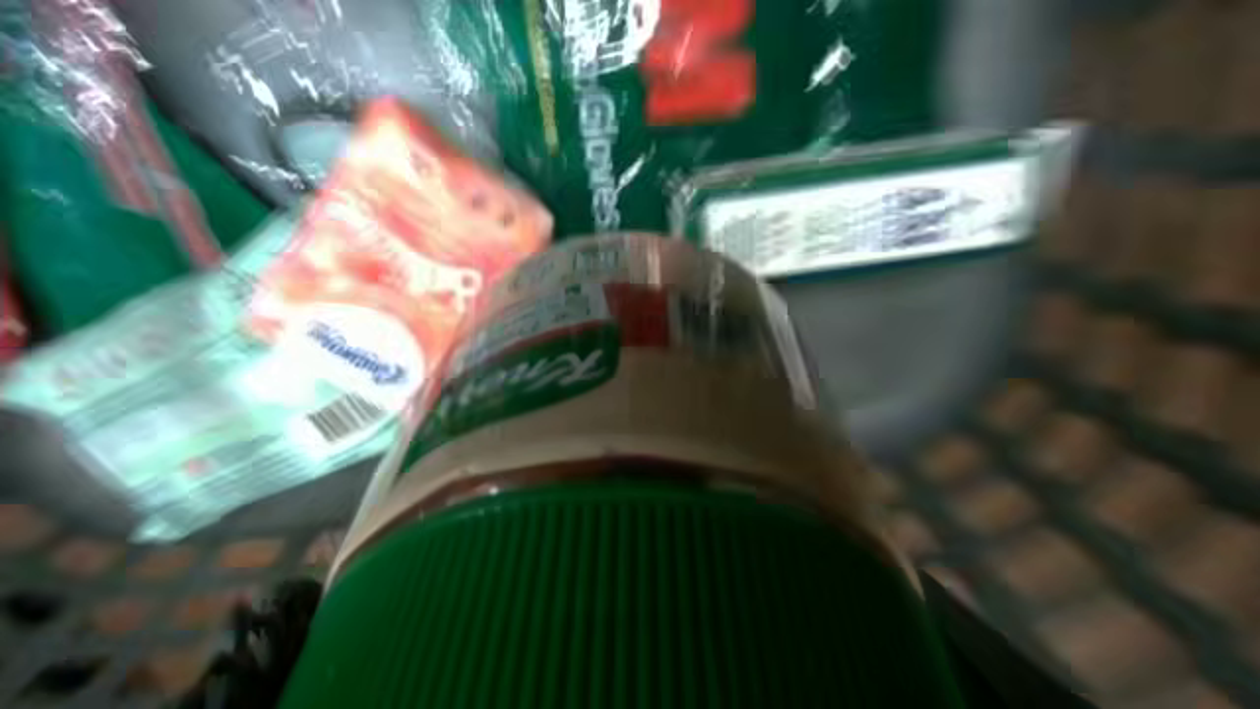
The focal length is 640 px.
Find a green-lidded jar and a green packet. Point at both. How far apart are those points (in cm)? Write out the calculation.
Green-lidded jar: pixel (615, 552), depth ≈ 5.6 cm
Green packet: pixel (203, 424), depth ≈ 20.1 cm
Difference in the image plane ≈ 13.5 cm
Depth difference = 20.1 - 5.6 = 14.5 cm
Total distance = sqrt(difference in the image plane^2 + depth difference^2) = sqrt(13.5^2 + 14.5^2) = 19.8 cm
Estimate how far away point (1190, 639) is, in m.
0.13
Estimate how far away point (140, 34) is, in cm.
17.4
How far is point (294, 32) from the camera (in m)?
0.17
